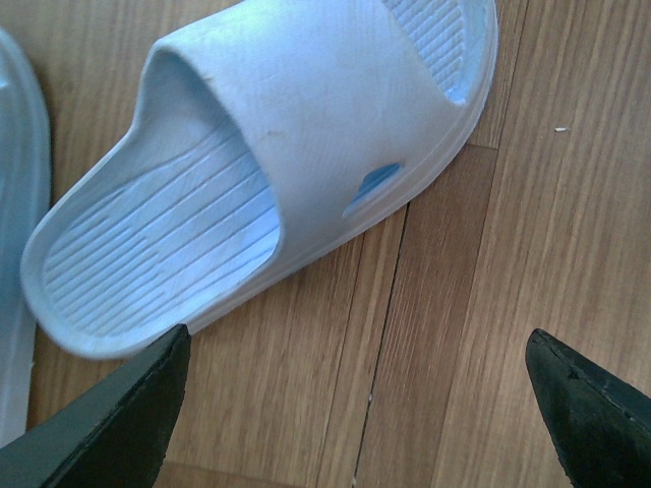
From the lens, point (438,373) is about 19.3 centimeters away.
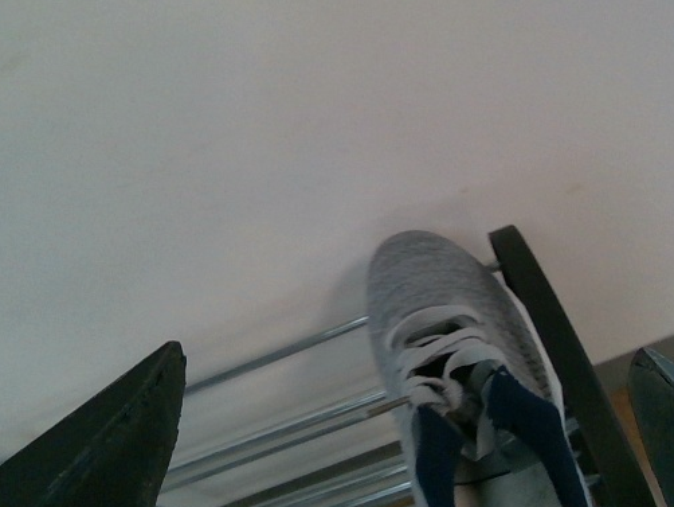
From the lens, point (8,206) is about 30.4 centimeters away.
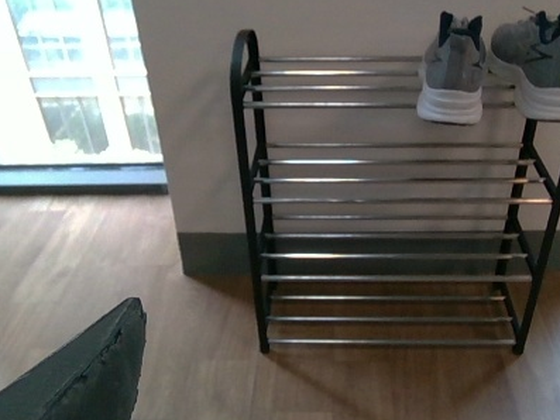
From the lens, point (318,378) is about 97.0 centimeters away.
